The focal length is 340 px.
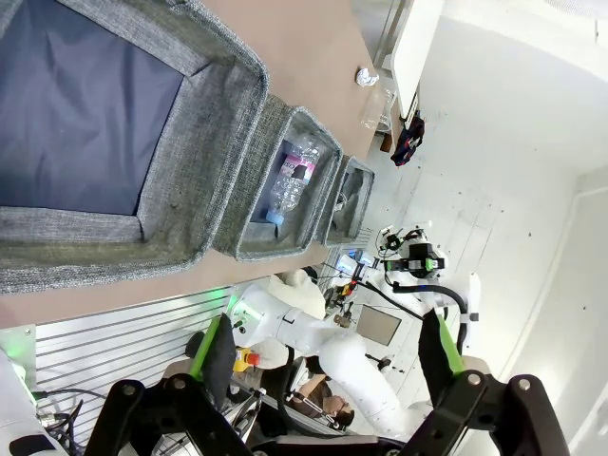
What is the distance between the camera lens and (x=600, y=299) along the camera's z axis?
1.870 m

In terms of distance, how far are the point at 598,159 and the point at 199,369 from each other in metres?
3.595

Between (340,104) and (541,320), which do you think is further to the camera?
(541,320)

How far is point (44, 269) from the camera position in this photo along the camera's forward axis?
191 millimetres

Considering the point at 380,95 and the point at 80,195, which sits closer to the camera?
the point at 80,195

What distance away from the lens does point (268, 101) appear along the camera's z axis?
413 mm

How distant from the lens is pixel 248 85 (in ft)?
1.084

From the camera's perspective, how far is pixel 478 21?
5.352ft

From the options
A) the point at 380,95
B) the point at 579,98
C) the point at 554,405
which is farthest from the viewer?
the point at 554,405

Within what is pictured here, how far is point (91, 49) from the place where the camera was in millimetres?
213

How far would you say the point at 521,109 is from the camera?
241.9cm

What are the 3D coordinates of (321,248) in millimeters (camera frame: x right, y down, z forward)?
(44, 47, 1078)

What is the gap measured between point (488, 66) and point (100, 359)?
106.20 inches

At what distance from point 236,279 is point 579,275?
3096 millimetres

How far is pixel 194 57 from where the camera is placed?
1.029ft

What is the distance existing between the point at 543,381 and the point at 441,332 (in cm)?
315.5

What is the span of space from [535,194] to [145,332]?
3781 millimetres

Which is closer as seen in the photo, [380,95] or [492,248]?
[380,95]

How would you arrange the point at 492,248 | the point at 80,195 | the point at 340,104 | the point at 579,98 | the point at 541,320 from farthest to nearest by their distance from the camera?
the point at 492,248
the point at 541,320
the point at 579,98
the point at 340,104
the point at 80,195

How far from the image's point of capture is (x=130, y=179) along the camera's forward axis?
0.316m

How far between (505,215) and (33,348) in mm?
3838

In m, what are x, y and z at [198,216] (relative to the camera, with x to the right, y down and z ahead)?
(-0.117, -0.019, 0.357)

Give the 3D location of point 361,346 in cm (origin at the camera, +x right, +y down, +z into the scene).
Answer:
(14.8, 31.0, 90.7)
